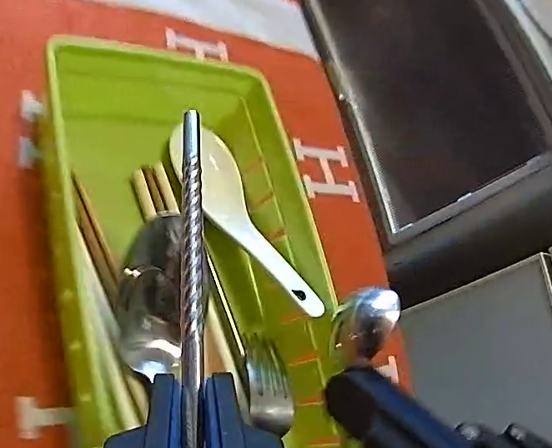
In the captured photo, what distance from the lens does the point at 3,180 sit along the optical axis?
0.206 m

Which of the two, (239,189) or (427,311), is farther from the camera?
(427,311)

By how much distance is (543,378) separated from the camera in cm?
54.9

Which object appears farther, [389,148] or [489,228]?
[389,148]

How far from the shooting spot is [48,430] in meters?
0.175

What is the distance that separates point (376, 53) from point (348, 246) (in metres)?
0.561

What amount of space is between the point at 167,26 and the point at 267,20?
102 mm

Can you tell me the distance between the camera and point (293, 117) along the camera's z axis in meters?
0.351

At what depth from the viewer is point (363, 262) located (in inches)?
12.97

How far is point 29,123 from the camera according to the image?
22.6 cm

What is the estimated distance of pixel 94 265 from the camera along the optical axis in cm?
21.1

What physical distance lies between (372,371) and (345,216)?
0.181 meters

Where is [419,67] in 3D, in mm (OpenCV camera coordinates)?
(221, -233, 726)

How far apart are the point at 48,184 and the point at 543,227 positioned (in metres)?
0.609

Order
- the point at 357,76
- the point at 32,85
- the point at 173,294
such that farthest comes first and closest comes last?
the point at 357,76, the point at 32,85, the point at 173,294

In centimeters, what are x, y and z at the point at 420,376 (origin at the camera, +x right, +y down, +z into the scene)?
(21.2, 21.2, 69.2)

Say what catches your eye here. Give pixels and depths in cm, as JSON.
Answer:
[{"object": "fork", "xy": [268, 380], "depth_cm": 22.3}]

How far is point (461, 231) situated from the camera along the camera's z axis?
668 millimetres
